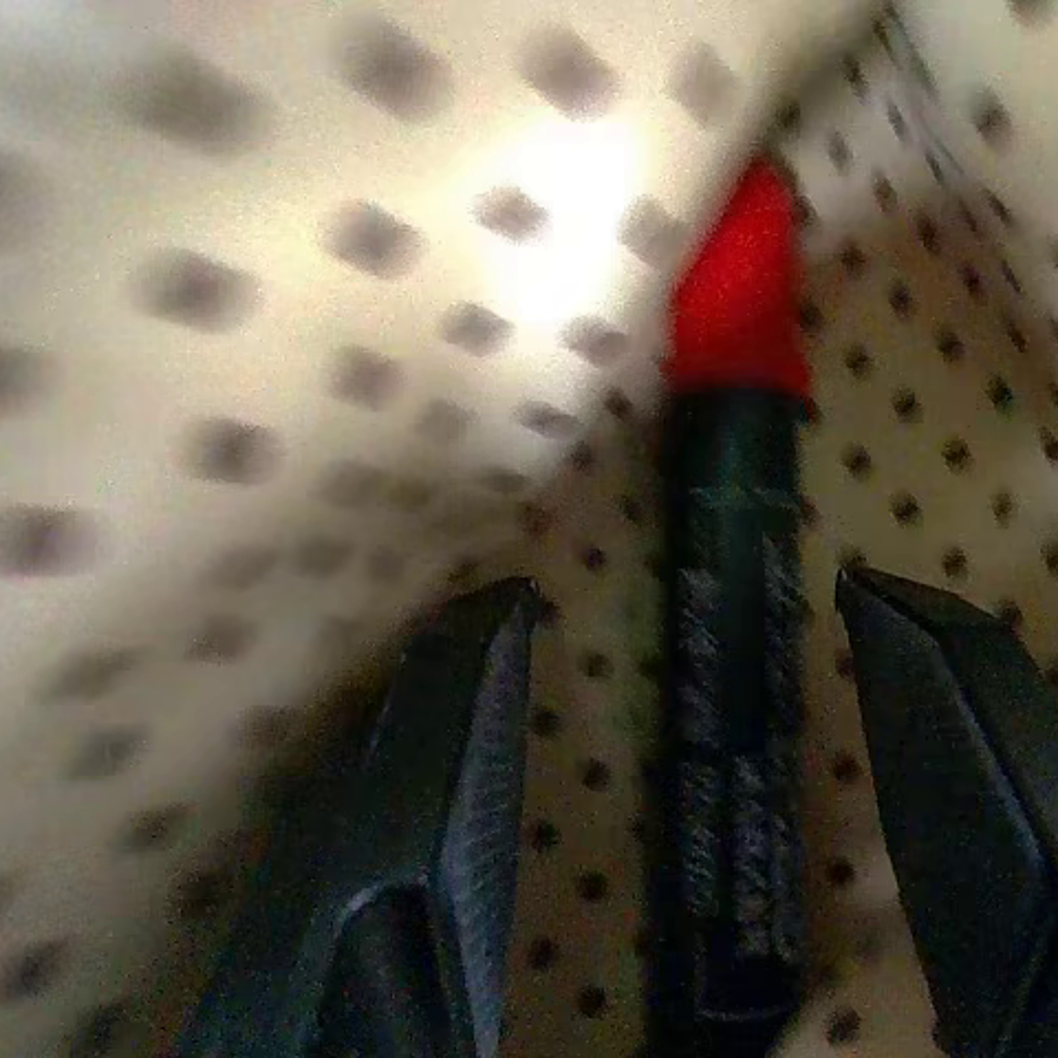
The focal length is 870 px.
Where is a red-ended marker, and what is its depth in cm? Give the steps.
Location: (730, 662)
Edges: (666, 607), (800, 609)
Span in pixels = sqrt((800 - 666)^2 + (609 - 607)^2) = 134 px
True span: about 1.6 cm
Distance from the camera = focal length * true span / span in pixels = 870 * 1.6 / 134 = 10.4 cm
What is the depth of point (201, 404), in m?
0.061
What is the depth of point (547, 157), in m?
0.069
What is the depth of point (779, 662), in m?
0.102
